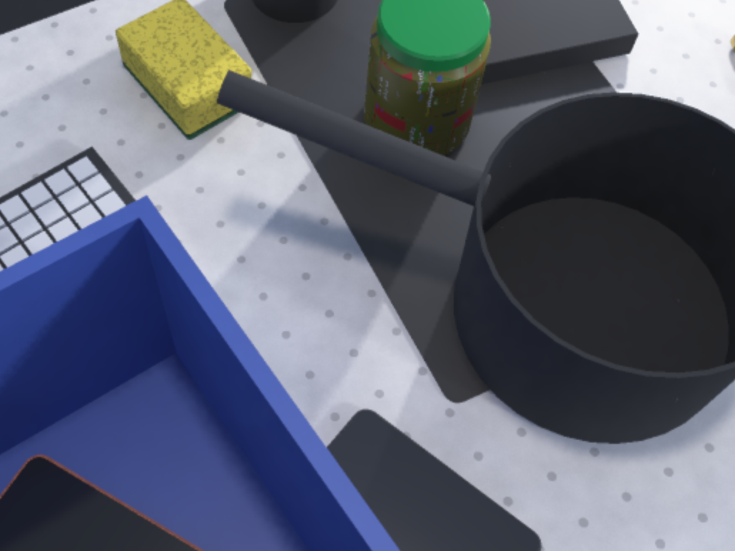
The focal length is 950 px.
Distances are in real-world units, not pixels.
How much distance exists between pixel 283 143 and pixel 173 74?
9.6 cm

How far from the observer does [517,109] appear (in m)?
0.757

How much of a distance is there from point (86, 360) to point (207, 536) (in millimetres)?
131

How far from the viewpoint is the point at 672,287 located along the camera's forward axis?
680 mm

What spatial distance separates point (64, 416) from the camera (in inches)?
23.82

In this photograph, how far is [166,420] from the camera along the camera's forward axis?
2.001 feet

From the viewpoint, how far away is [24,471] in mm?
579

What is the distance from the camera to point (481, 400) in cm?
63.4

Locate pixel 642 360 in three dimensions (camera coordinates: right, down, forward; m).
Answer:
(0.187, 0.058, 0.650)

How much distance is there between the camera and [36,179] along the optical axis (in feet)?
2.242

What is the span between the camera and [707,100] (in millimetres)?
776

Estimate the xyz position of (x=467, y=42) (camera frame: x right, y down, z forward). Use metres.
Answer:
(0.066, -0.155, 0.638)

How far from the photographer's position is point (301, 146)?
2.394 ft

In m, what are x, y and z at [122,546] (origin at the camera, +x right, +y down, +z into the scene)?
(-0.148, 0.163, 0.560)

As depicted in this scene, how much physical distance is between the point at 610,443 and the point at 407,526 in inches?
5.78
